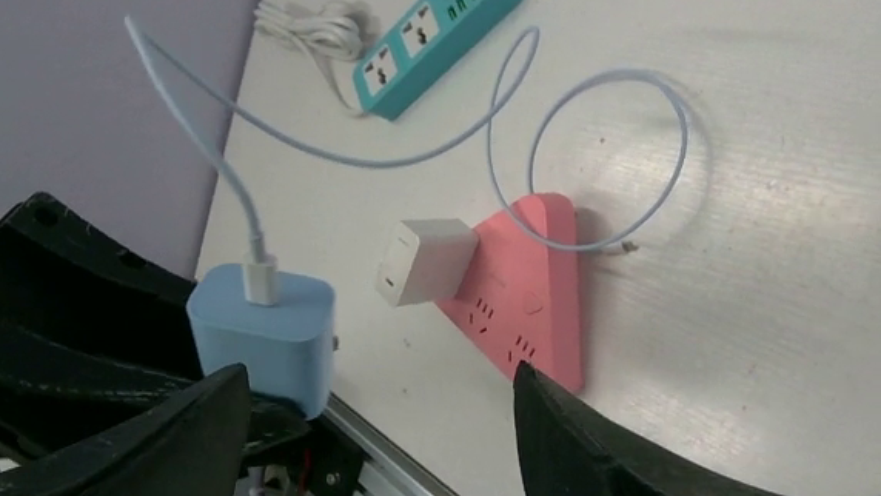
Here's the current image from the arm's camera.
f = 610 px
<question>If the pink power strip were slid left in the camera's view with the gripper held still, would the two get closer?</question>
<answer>Yes</answer>
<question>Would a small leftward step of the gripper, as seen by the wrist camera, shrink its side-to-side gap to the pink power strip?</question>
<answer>No</answer>
